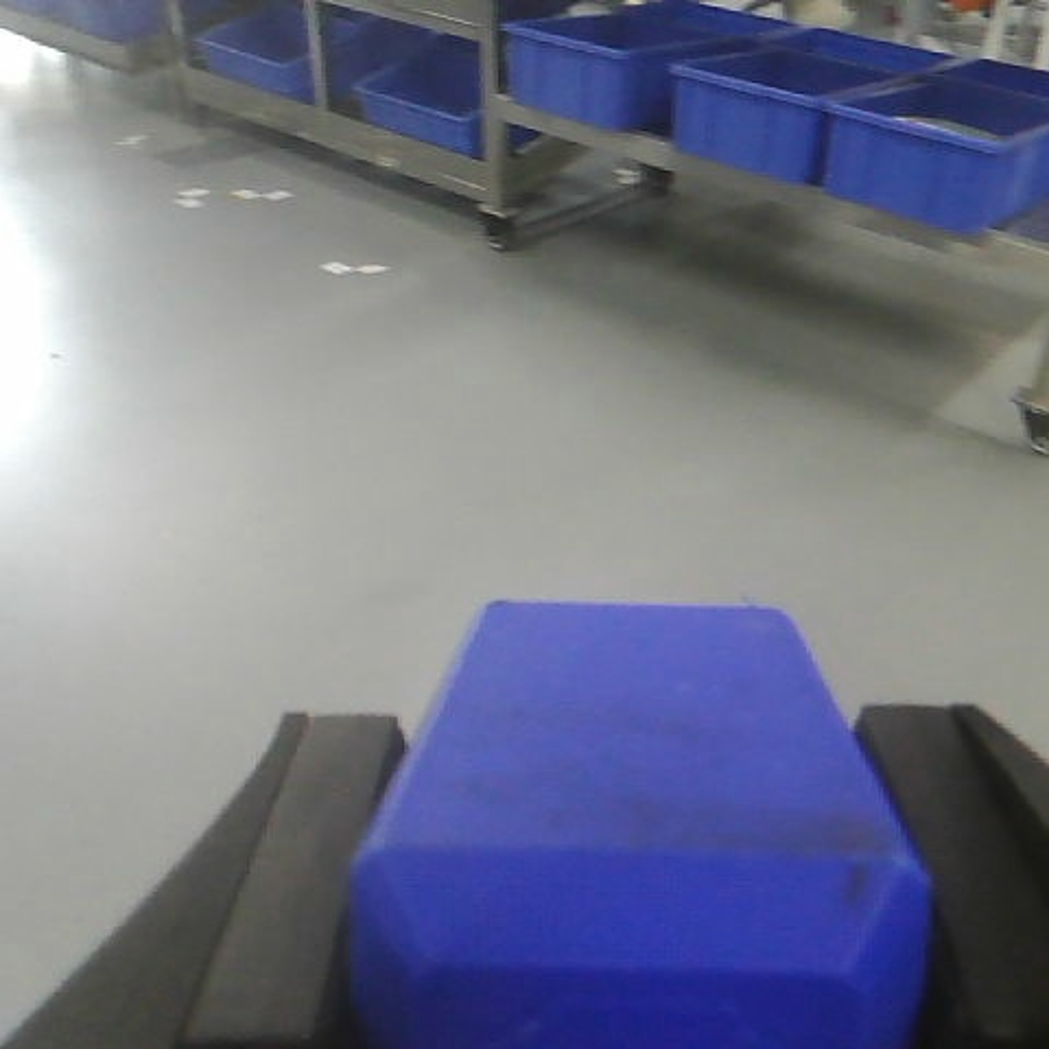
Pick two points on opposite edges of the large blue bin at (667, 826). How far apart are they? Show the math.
Physical size ≈ 4.4 cm
Opposite edges: (372, 826), (899, 826)
Size in the image = 899 − 372 = 527 px
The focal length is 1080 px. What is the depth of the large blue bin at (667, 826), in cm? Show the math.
Depth = focal length × physical size / size in the image = 1080 × 4.4 / 527 = 9.0 cm
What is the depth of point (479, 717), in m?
0.106
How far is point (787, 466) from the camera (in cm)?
202.1
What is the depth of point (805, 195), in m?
2.177
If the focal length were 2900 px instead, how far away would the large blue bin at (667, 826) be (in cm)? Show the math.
Depth = focal length × physical size / size in the image = 2900 × 4.4 / 527 = 24.2 cm
